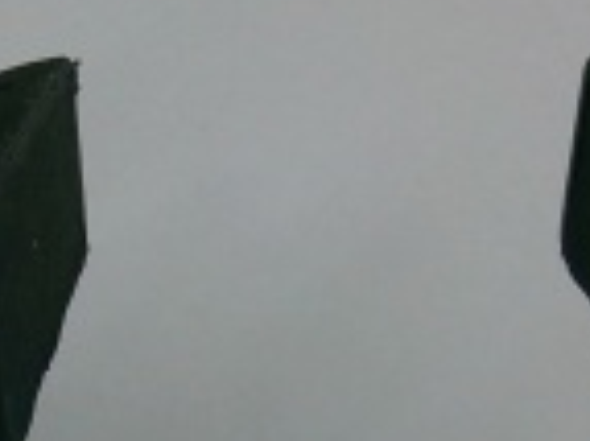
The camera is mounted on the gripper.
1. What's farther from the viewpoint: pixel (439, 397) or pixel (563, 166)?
Pixel (563, 166)
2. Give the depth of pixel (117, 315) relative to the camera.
About 202 millimetres
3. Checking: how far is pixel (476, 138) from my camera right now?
About 249 millimetres
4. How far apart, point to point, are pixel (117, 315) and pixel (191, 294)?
About 17 millimetres
